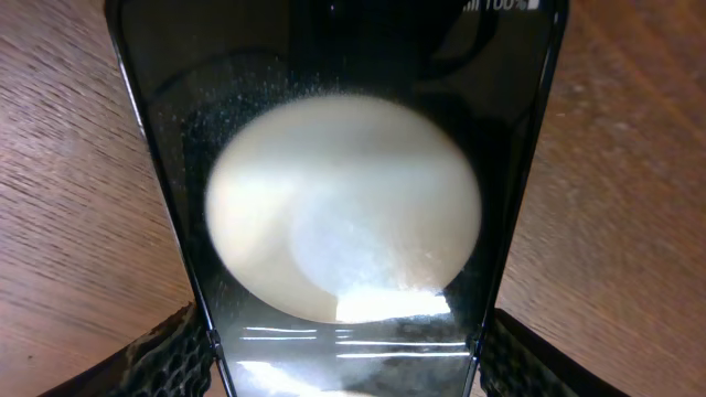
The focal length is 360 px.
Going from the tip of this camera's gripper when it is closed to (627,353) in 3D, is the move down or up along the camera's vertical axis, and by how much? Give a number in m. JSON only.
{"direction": "down", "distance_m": 0.023}

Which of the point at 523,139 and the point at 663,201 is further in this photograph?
the point at 663,201

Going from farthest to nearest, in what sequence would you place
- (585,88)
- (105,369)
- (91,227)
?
1. (91,227)
2. (585,88)
3. (105,369)

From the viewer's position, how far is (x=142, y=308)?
122 mm

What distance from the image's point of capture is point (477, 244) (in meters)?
0.081

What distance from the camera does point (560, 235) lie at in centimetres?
10.5

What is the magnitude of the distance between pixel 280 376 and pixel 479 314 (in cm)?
5.7

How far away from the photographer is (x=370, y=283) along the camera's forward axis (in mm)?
85

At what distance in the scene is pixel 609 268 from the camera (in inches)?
4.38

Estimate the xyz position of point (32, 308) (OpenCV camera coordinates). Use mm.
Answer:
(-111, 37, 122)

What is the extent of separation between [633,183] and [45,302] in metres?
0.187

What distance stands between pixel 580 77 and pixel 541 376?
67 mm

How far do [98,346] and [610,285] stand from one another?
181 mm

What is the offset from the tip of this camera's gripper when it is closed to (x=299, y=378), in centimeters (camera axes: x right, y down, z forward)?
(-1.4, 1.7, 0.6)

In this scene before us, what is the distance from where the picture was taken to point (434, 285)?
8.6 centimetres

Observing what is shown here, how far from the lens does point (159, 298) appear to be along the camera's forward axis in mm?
119

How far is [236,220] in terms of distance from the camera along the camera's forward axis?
0.256ft

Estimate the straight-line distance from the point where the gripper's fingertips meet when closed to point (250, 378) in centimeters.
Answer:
3.3

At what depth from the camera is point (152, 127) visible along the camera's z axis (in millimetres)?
72

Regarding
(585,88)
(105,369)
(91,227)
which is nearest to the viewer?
(105,369)

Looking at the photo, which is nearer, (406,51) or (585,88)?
(406,51)

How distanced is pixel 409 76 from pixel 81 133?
0.085 meters

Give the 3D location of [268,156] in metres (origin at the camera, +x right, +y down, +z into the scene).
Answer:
(-0.017, -0.009, 0.072)

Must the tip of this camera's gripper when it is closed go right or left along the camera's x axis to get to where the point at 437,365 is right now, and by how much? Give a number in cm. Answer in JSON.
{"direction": "right", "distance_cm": 2.4}

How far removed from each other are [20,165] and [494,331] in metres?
0.132

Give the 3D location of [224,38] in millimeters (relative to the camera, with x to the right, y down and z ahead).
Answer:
(-23, -29, 64)

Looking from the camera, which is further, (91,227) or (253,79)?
(91,227)
